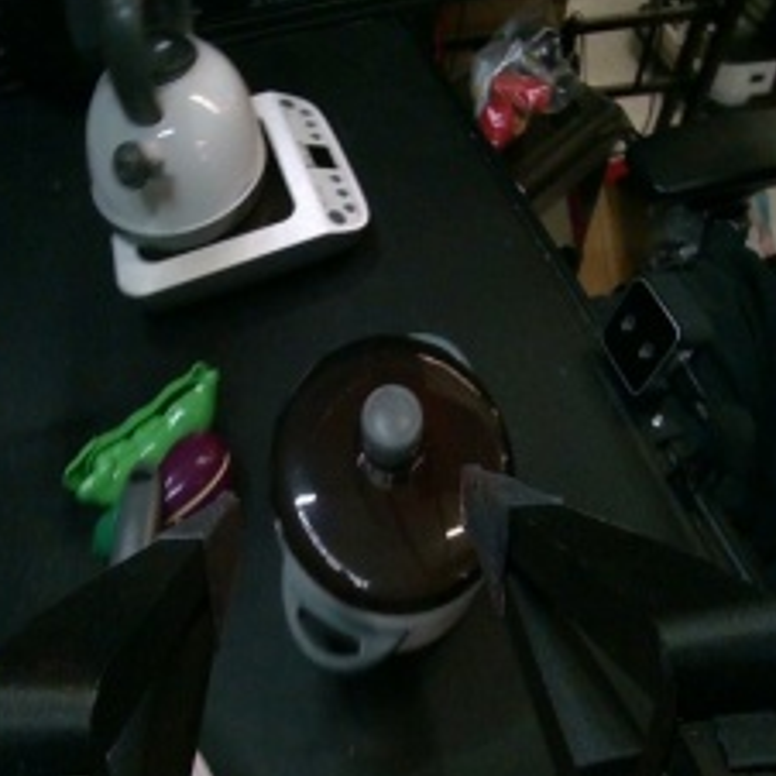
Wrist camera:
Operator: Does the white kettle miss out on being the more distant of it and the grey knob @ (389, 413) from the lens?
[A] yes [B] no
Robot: B
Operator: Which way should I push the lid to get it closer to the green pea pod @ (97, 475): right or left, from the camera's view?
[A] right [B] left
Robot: B
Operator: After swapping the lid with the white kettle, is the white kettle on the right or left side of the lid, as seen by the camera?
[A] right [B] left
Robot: A
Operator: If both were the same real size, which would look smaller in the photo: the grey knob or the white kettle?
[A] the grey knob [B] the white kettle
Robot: B
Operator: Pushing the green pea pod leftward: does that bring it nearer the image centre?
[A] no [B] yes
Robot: A
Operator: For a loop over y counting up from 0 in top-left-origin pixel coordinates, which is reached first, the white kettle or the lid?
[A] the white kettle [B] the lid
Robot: A
